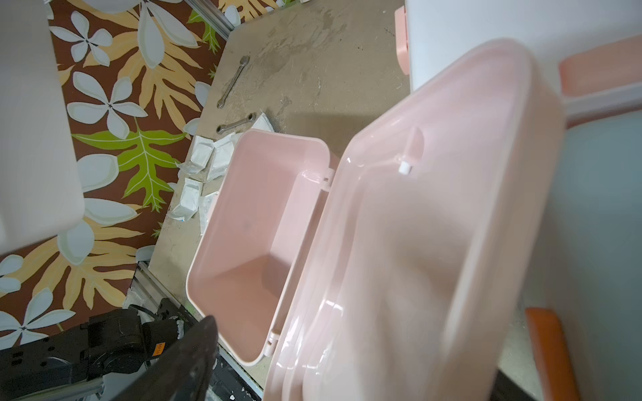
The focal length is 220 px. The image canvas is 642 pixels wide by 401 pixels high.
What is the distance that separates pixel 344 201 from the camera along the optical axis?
0.196 meters

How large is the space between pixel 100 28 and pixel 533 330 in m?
0.872

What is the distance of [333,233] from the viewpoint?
0.650 ft

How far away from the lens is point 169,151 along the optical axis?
0.687m

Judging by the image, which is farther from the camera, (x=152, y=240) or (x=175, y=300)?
(x=152, y=240)

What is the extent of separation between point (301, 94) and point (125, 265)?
66.7 centimetres

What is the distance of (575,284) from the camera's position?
0.331ft

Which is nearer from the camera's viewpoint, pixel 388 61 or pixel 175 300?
pixel 388 61

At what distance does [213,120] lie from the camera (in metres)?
0.627

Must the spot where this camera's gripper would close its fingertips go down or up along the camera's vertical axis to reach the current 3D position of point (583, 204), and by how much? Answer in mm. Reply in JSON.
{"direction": "up", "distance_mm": 49}

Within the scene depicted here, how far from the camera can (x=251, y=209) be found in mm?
335

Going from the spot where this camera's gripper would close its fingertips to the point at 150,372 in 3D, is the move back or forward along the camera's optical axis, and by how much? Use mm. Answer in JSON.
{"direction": "back", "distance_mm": 30}

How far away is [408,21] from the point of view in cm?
17.7

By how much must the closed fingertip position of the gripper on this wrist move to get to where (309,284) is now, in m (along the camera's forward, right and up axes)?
(0.107, -0.009, -0.020)

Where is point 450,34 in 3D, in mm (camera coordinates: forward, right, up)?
(149, 87, 102)

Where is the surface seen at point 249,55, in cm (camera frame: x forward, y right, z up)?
(60.5, -18.4, 36.0)

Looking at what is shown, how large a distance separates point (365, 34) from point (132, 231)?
29.66 inches

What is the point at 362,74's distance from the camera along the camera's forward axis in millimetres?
383

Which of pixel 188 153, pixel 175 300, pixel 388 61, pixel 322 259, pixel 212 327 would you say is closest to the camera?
pixel 212 327

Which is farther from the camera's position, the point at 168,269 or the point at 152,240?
the point at 152,240

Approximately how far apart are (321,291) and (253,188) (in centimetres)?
18.5

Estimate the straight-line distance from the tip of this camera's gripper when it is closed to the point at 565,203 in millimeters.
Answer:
127

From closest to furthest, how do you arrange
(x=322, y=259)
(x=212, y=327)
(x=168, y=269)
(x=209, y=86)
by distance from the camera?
(x=212, y=327)
(x=322, y=259)
(x=168, y=269)
(x=209, y=86)

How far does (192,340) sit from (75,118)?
0.718 meters

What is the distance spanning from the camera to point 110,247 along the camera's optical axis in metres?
0.612

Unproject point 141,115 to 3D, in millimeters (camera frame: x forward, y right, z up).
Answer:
(619, -485, 217)

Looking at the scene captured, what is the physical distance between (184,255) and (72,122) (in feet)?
1.246
